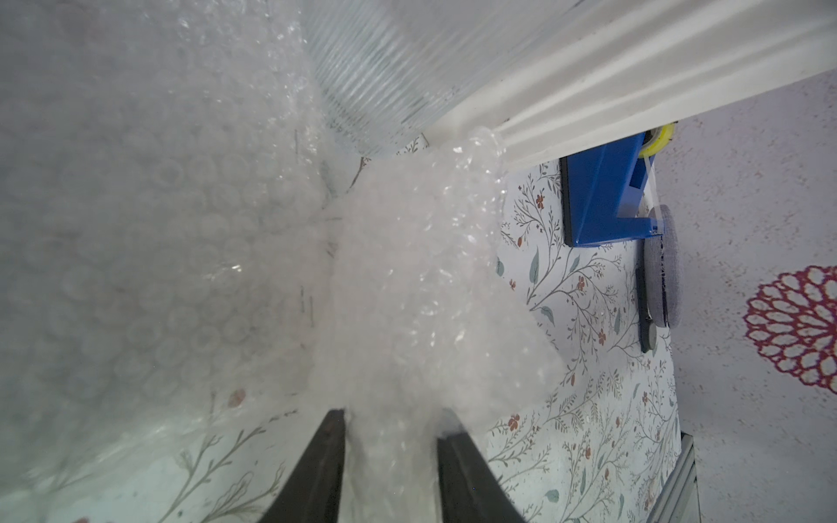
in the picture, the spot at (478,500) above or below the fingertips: Below.
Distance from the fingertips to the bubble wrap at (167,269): 100 mm.
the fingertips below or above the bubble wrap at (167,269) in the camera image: Below.
